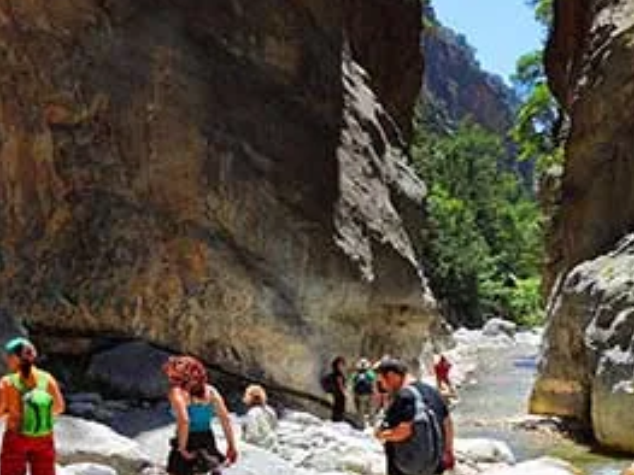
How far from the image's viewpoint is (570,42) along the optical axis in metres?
28.1

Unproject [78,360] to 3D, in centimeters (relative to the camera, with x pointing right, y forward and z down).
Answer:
(-354, 1721, 183)

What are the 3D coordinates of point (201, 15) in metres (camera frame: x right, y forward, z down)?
(-1.90, 19.35, -3.64)

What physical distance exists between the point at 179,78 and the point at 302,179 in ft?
9.13

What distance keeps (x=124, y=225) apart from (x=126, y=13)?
3.41 meters

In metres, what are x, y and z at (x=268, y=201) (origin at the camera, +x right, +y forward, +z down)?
(-0.79, 19.10, -0.59)

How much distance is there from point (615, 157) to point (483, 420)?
5.86 meters

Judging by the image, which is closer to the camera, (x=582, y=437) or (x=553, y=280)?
(x=582, y=437)

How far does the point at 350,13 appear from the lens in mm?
25230

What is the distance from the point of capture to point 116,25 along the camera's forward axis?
18.3 m

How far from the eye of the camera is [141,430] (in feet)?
48.7

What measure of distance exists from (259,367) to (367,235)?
13.0 ft

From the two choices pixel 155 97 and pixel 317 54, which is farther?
pixel 317 54

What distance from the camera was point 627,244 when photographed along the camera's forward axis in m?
20.5

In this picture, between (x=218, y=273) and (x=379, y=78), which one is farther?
(x=379, y=78)

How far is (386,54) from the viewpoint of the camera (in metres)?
27.3

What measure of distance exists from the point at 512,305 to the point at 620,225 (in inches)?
1282

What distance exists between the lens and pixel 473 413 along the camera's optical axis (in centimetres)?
2527

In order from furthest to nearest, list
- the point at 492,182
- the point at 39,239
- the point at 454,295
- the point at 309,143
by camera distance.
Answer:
1. the point at 492,182
2. the point at 454,295
3. the point at 309,143
4. the point at 39,239

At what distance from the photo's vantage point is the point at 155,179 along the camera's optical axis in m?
18.1

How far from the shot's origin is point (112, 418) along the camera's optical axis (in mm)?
15461

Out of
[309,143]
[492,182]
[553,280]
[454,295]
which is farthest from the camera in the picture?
[492,182]

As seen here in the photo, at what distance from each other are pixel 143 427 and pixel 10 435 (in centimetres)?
612
